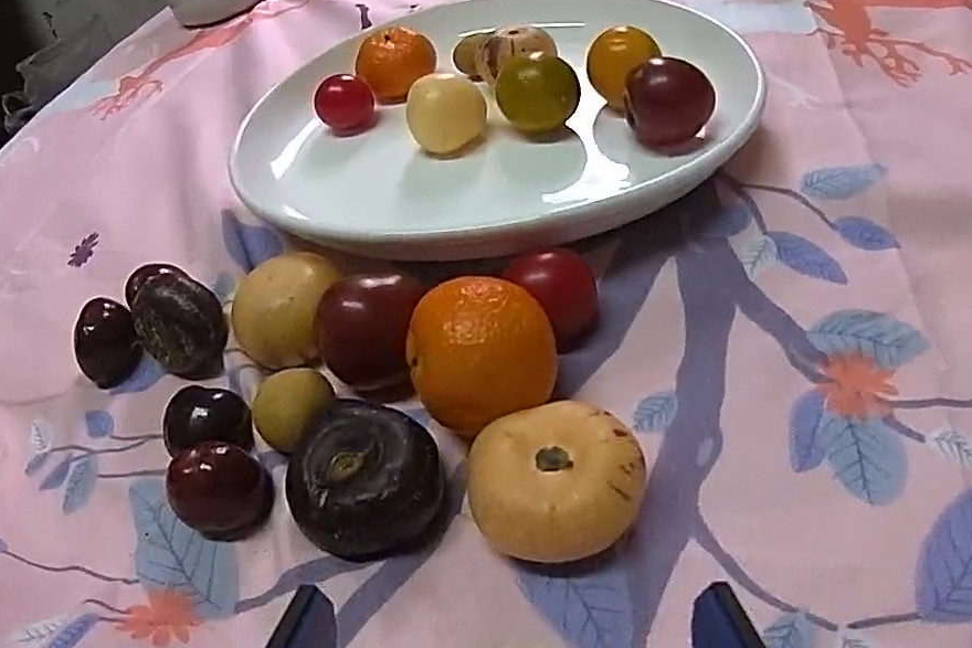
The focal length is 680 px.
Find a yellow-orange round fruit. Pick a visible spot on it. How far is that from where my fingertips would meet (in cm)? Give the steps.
Where the fingertips would meet: at (524, 612), depth ≈ 12.9 cm
Yellow-orange round fruit: at (481, 348), depth ≈ 18.1 cm
Ahead = object depth - fingertip depth = 18.1 - 12.9 = 5.2 cm
Right of the fingertips ≈ -1.1 cm
Down from the fingertips ≈ -5.7 cm
Straight-line distance = √(ahead² + right² + down²) = √(5.2² + (-1.1)² + (-5.7)²) = 7.8 cm
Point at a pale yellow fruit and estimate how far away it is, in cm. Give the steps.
Position in the image: (555, 477)
Edge pixels: (470, 507), (643, 459)
Size in pixels = √((643 - 470)² + (507 - 459)²) = 180 px
Actual size ≈ 4.5 cm
Depth = focal length · actual size / size in pixels = 680 · 4.5 / 180 = 17.0 cm
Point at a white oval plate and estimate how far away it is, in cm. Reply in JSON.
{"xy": [376, 193], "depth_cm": 28.8}
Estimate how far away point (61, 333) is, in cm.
28.3
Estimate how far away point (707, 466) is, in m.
0.19
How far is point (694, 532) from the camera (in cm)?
17.8
